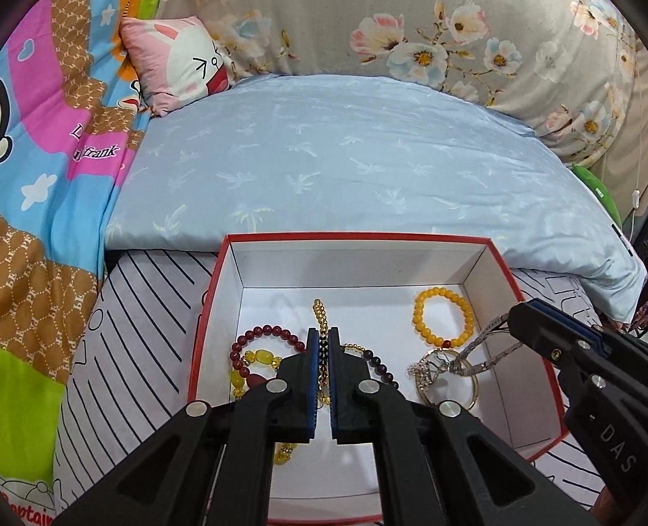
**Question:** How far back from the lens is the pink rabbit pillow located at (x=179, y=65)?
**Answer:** The pink rabbit pillow located at (x=179, y=65) sits about 46.1 cm away.

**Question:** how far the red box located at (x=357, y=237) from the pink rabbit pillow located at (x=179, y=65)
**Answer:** Around 70.6 cm, point to point.

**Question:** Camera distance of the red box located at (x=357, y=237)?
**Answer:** The depth is 19.6 cm.

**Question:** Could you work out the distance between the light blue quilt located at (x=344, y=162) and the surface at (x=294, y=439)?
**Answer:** 32.7 cm or so.

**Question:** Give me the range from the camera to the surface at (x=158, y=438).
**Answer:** Somewhere near 4.9 cm.

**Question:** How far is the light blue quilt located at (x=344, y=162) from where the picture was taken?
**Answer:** That's 33.0 cm.

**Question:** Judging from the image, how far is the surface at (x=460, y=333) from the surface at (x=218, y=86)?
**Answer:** 88.9 cm

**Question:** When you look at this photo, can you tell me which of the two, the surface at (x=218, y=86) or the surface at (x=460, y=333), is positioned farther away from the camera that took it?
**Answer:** The surface at (x=218, y=86) is the farther one.

